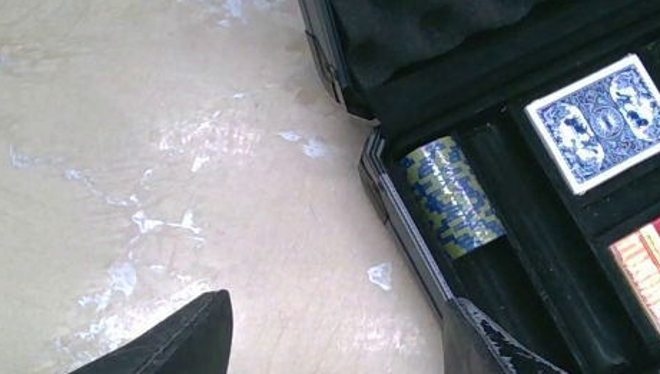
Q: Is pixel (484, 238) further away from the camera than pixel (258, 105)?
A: Nope.
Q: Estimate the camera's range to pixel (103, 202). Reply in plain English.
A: Estimated at 38.5 cm.
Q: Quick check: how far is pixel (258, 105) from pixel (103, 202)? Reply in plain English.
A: They're about 11.3 cm apart.
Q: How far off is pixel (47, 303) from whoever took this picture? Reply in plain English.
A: It's about 36.8 cm away.
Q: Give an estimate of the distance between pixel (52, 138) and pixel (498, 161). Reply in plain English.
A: About 28.1 cm apart.
